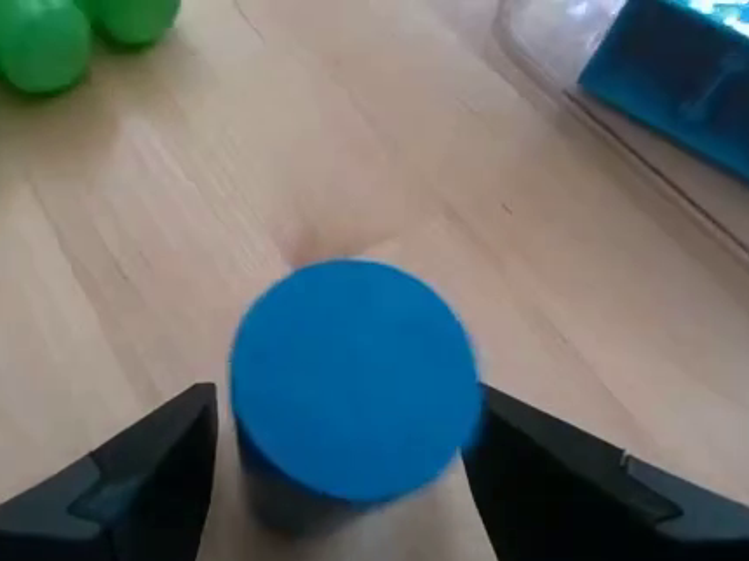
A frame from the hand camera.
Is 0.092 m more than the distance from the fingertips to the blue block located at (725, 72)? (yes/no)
No
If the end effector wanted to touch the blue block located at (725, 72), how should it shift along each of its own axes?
Right: 0.100 m, up: 0.064 m and forward: 0.062 m
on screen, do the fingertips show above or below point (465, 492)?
Above
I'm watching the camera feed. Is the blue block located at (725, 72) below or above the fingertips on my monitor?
Above
